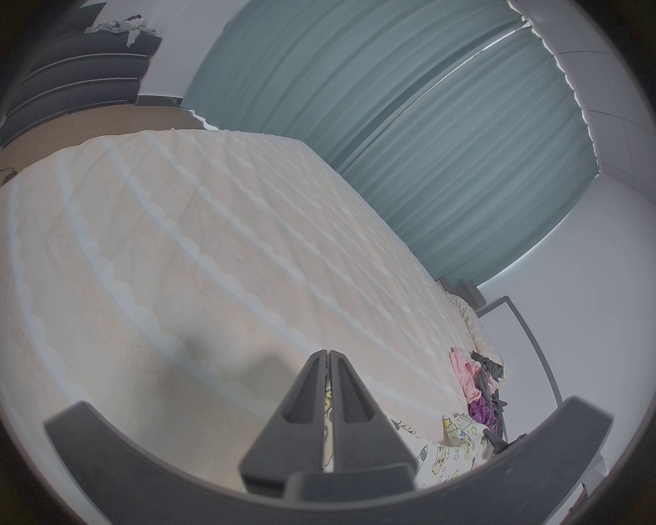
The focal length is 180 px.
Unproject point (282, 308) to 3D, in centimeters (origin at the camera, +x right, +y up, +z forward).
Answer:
(-4.9, -4.9, 18.5)

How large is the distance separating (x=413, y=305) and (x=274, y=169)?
1.744 feet

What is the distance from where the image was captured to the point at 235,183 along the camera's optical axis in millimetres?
256

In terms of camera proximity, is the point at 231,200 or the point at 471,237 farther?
the point at 471,237

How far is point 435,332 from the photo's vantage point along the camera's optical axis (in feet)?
1.664

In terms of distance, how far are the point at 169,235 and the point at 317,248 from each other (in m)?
0.219

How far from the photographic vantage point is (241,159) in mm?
315

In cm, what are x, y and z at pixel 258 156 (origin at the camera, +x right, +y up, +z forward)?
(-17.1, 26.3, 37.9)

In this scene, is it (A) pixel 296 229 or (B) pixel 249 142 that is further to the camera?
(B) pixel 249 142

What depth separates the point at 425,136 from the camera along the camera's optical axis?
0.951 metres

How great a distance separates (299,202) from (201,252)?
0.255m

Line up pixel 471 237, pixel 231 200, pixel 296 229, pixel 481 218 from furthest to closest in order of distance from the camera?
pixel 471 237 > pixel 481 218 > pixel 296 229 > pixel 231 200

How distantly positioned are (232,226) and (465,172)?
1.525 meters

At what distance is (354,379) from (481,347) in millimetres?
1329

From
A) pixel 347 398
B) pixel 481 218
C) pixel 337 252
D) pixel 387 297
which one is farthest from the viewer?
pixel 481 218

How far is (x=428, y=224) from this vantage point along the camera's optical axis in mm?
1295

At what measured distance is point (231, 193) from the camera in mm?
236

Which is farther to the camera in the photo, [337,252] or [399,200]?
[399,200]

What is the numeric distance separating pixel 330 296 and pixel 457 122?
1466 mm

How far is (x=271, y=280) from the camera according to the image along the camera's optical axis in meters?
0.198

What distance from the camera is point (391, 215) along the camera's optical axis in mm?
1321

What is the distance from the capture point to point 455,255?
1410 millimetres

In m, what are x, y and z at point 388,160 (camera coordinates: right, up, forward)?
(0.424, 0.716, 1.098)
